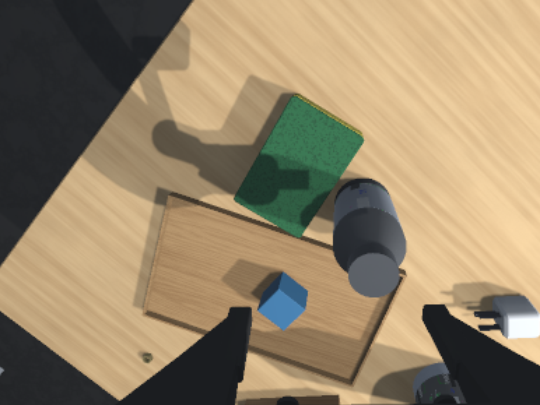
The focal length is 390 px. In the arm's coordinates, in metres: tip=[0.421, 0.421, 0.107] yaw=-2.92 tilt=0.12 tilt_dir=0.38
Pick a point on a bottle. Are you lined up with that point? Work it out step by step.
Bottle: pixel (368, 236)
Where the gripper would land: (338, 175)
Error right in the picture ≈ 0.019 m
Error up in the picture ≈ -0.019 m
Picture right, in the arm's axes = (cos(yaw), sin(yaw)) = (cos(-2.92), sin(-2.92)) = (-0.976, -0.220)
Picture up, in the arm's axes = (-sin(yaw), cos(yaw)) = (0.220, -0.976)
Move = error right * picture right + error up * picture up = 0.019 * (-0.976, -0.220) + (-0.019) * (0.220, -0.976) = (-0.023, 0.014) m
Goal = tip + move = (0.421, 0.421) + (-0.023, 0.014) = (0.398, 0.435) m
Length of the move = sqrt((-0.023)^2 + 0.014^2) = 0.027 m
Lined up (within 0.02 m)? 0.027 >= 0.02, so no
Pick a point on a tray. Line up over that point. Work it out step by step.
Tray: pixel (238, 273)
Where the gripper would land: (338, 175)
Error right in the picture ≈ -0.093 m
Error up in the picture ≈ -0.108 m
Picture right, in the arm's axes = (cos(yaw), sin(yaw)) = (cos(-2.92), sin(-2.92)) = (-0.976, -0.220)
Picture up, in the arm's axes = (-sin(yaw), cos(yaw)) = (0.220, -0.976)
Move = error right * picture right + error up * picture up = -0.093 * (-0.976, -0.220) + (-0.108) * (0.220, -0.976) = (0.067, 0.126) m
Goal = tip + move = (0.421, 0.421) + (0.067, 0.126) = (0.488, 0.547) m
Length of the move = sqrt(0.067^2 + 0.126^2) = 0.143 m
Lined up to begin with (within 0.02 m)? 0.143 >= 0.02, so no
